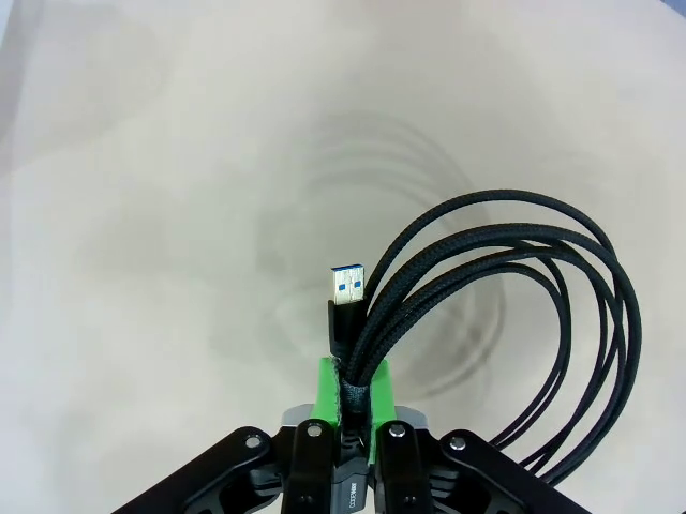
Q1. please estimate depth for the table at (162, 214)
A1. Roughly 7.8 inches.

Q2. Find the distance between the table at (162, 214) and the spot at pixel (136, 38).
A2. Estimated: 4.3 inches.

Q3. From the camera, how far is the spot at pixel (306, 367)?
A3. It's roughly 8.7 inches from the lens.

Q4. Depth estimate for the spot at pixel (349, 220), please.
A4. I'd estimate 8.1 inches.

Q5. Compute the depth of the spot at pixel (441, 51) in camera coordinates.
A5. The camera is 7.5 inches from the spot at pixel (441, 51).

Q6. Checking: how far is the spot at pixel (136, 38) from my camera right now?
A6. That's 7.0 inches.

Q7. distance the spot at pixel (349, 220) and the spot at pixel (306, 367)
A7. approx 3.5 inches

